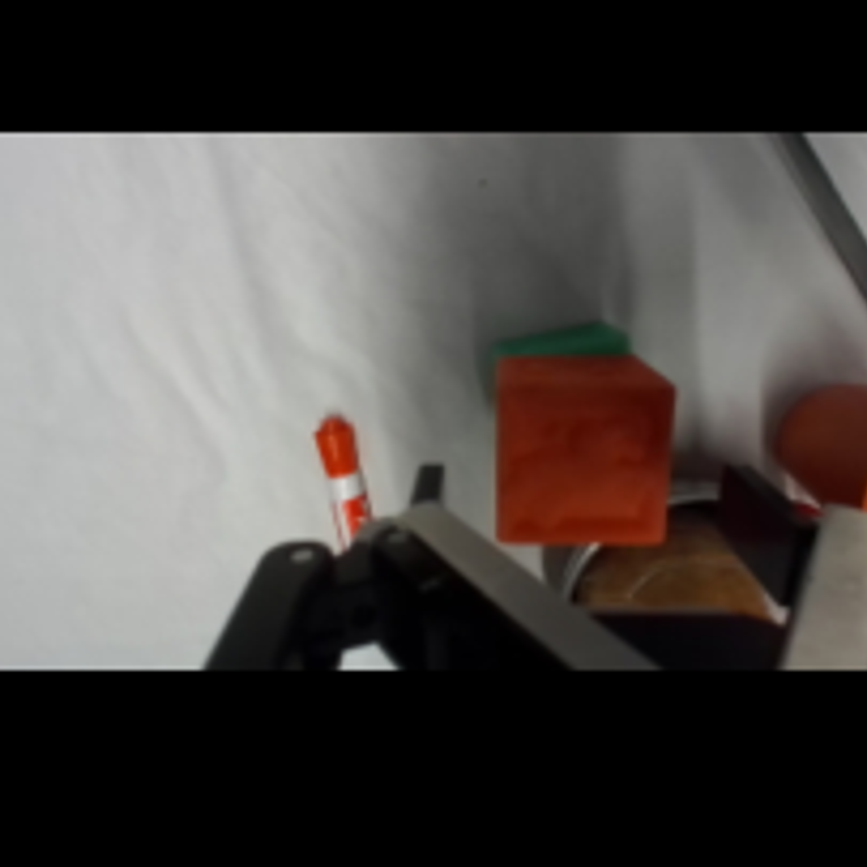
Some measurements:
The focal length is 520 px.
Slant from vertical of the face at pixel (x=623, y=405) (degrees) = 87
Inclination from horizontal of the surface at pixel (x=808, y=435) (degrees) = 84
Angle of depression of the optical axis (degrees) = 73
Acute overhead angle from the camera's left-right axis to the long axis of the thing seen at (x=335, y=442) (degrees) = 80
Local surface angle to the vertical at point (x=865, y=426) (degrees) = 8
